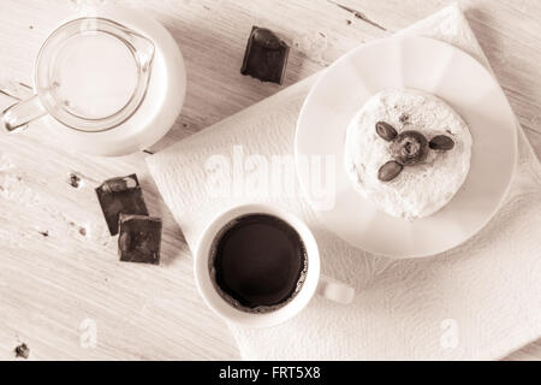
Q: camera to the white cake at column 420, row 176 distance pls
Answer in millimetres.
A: 584
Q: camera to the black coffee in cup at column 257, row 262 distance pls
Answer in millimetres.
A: 616
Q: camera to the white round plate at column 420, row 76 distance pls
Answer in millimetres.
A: 589
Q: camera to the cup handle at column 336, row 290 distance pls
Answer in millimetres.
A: 576
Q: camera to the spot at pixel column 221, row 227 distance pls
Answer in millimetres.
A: 594
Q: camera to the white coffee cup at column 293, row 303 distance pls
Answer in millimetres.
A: 578
